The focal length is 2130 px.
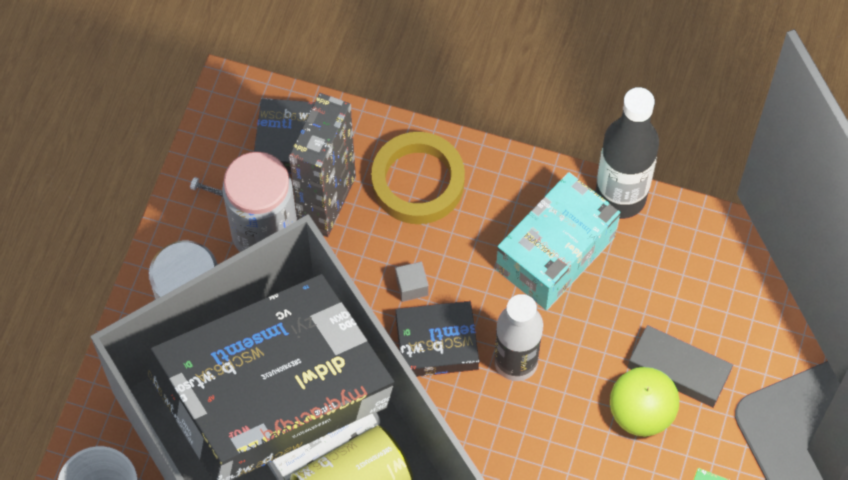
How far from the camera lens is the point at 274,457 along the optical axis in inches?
84.61

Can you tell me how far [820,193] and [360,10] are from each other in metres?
1.57

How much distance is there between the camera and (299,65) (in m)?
3.46

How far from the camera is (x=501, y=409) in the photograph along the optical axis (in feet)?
7.66

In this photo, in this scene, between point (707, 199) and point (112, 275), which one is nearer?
point (707, 199)

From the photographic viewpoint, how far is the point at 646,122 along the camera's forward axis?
2249mm

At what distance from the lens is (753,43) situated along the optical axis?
348.0cm

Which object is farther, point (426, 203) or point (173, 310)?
point (426, 203)

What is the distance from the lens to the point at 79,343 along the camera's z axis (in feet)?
10.72

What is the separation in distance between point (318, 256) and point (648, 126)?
1.240 ft

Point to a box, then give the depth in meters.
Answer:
(682, 365), 2.327 meters

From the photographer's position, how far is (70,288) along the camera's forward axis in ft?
10.85

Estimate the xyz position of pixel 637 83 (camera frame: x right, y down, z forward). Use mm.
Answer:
(346, -253, 3450)

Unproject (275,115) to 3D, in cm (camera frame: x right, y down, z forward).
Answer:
(-17.1, -14.3, 244.8)

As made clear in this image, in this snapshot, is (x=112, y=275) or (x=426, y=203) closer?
(x=426, y=203)

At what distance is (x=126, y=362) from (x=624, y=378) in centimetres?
53.4

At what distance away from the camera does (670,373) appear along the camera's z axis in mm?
2323

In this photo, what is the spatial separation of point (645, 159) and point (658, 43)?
1.21 metres
